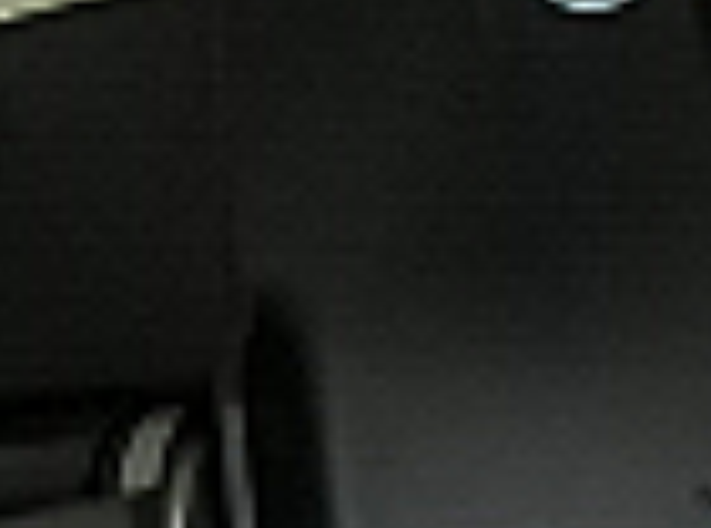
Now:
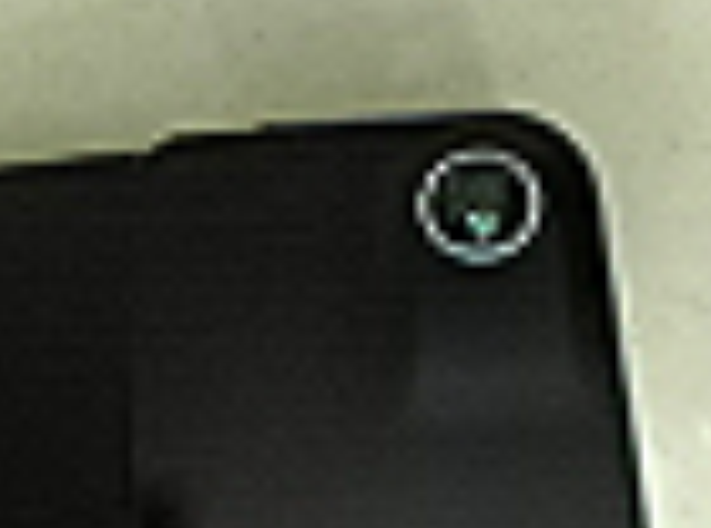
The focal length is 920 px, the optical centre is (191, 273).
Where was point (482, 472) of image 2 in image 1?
[613, 231]
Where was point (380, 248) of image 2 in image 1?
[488, 10]
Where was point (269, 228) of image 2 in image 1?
[365, 5]
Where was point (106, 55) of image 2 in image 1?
out of view
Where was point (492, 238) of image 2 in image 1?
out of view
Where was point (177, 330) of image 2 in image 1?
[275, 120]
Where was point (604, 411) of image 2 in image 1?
out of view
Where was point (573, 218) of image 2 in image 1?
out of view
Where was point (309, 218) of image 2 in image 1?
out of view
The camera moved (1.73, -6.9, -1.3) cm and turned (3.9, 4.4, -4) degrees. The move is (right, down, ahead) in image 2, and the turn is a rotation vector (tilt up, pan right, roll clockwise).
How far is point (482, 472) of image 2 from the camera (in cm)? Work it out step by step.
Same point in image 1: (613, 231)
Lens distortion: small
Corrected for the turn = (613, 231) rotated by (-3.9, -4.4, 4) degrees = (530, 320)
Shift in y = 320 - 472 = -152 px
Pixels from centre = 320 - 273 = 47 px
Depth = (focal length * move down - pixels from centre * move ahead) / shift = (920 * (-6.9) - 47 * (-1.3)) / (-152) = (-6348 - (-61.1)) / (-152) = -6286.9 / (-152) = 41.4 cm
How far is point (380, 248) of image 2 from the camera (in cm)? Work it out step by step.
Same point in image 1: (488, 10)
Lens distortion: small
Corrected for the turn = (488, 10) rotated by (-3.9, -4.4, 4) degrees = (422, 99)
Shift in y = 99 - 248 = -149 px
Pixels from centre = 99 - 273 = -174 px
Depth = (focal length * move down - pixels from centre * move ahead) / shift = (920 * (-6.9) - (-174) * (-1.3)) / (-149) = (-6348 - 226.2) / (-149) = -6574.2 / (-149) = 44.1 cm
